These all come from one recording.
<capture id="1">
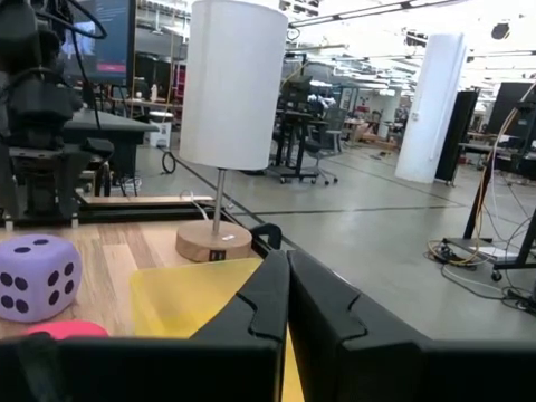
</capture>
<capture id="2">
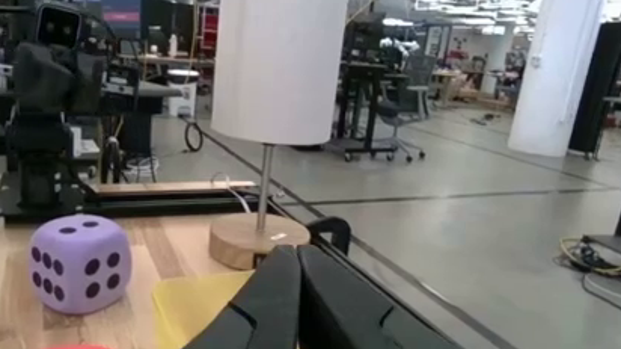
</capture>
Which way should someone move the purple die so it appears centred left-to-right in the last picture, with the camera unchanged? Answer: right
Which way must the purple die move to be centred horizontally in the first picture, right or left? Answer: right
